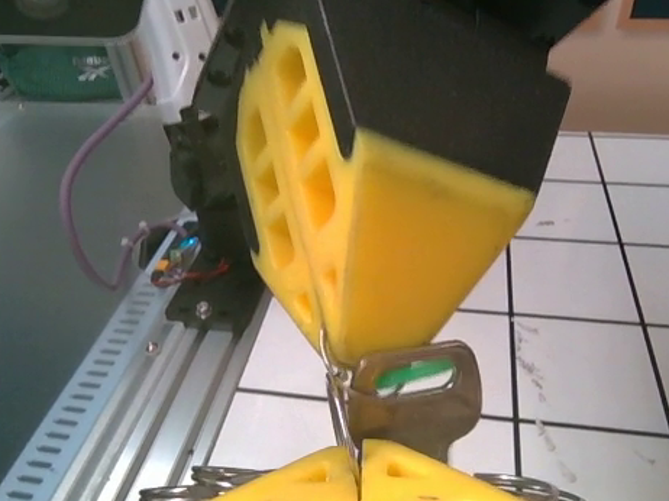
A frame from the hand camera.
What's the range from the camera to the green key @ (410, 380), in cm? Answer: Roughly 9.7 cm.
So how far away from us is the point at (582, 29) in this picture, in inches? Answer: Roughly 25.4 in.
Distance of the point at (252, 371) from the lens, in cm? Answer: Roughly 42.9 cm.
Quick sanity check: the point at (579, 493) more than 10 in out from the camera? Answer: Yes.
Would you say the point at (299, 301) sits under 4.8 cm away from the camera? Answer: No.
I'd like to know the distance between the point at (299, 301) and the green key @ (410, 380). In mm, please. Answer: Roughly 26 mm.
